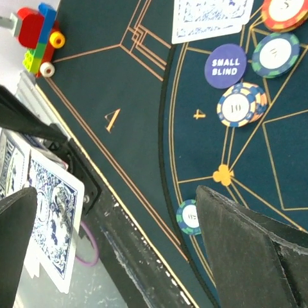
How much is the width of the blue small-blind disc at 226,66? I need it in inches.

1.8 in or so.

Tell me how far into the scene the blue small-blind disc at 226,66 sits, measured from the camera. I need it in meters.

Looks like 0.301 m.

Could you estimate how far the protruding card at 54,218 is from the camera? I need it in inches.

Approximately 6.2 in.

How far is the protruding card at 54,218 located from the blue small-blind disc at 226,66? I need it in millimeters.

It's about 250 mm.

